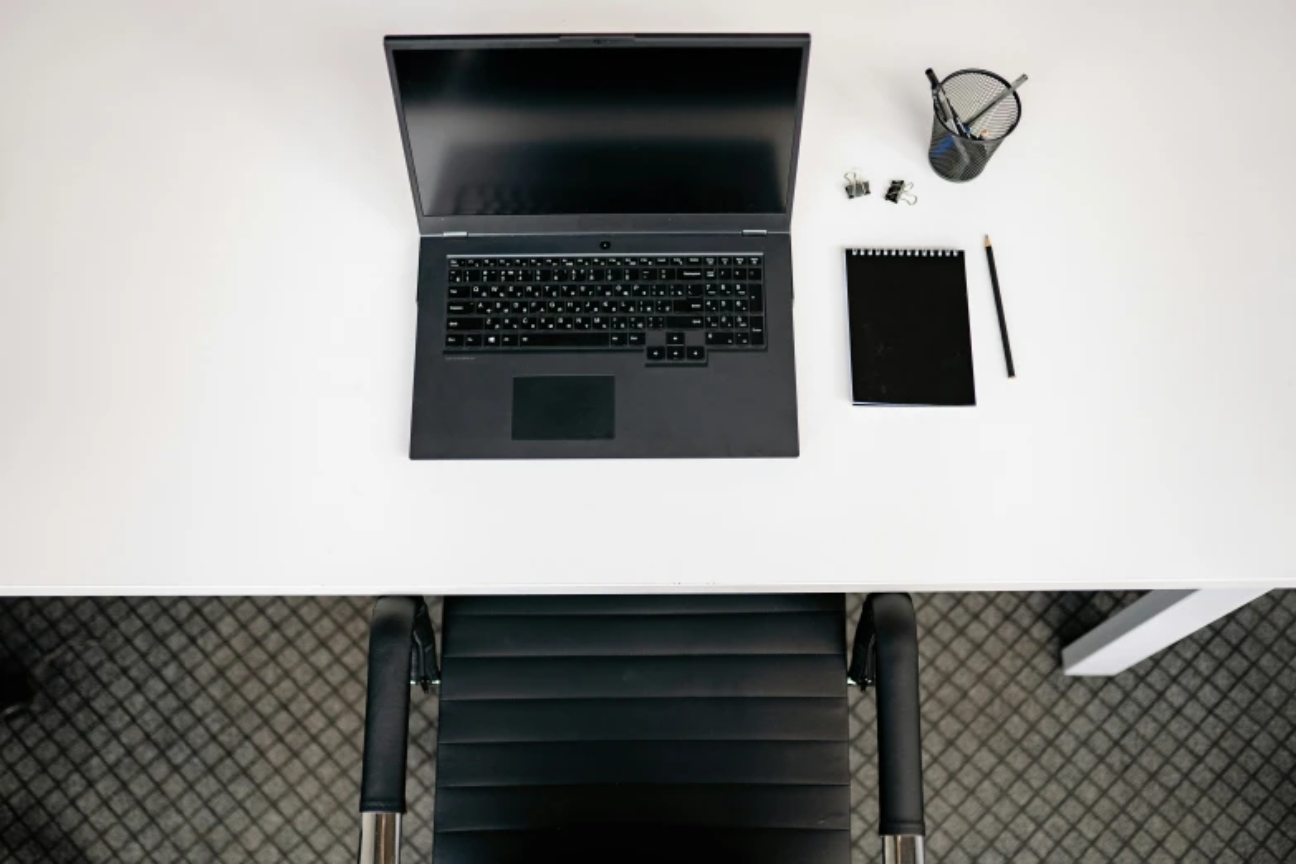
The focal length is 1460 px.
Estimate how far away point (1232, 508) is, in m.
1.457
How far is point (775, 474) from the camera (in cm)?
146.7
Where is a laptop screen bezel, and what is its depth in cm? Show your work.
Location: (598, 219)
Endpoints: (403, 139), (800, 139)
Span in pixels = 800 - 403 = 397 px
True span ≈ 41.0 cm
Distance = focal length * true span / span in pixels = 1460 * 41.0 / 397 = 150.8 cm
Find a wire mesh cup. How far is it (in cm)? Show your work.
Location: (982, 126)
Endpoints: (949, 179), (993, 73)
Span in pixels = sqrt((993 - 949)^2 + (179 - 73)^2) = 115 px
True span ≈ 12.1 cm
Distance = focal length * true span / span in pixels = 1460 * 12.1 / 115 = 153.6 cm
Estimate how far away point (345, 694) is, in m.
2.053
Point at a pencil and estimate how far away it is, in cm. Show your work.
Location: (998, 307)
Endpoints: (987, 234), (1012, 376)
Span in pixels = sqrt((1012 - 987)^2 + (376 - 234)^2) = 144 px
True span ≈ 14.9 cm
Distance = focal length * true span / span in pixels = 1460 * 14.9 / 144 = 151.1 cm
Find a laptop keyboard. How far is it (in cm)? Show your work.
Location: (608, 305)
Endpoints: (446, 305), (763, 305)
Span in pixels = 763 - 446 = 317 px
True span ≈ 32.6 cm
Distance = focal length * true span / span in pixels = 1460 * 32.6 / 317 = 150.1 cm
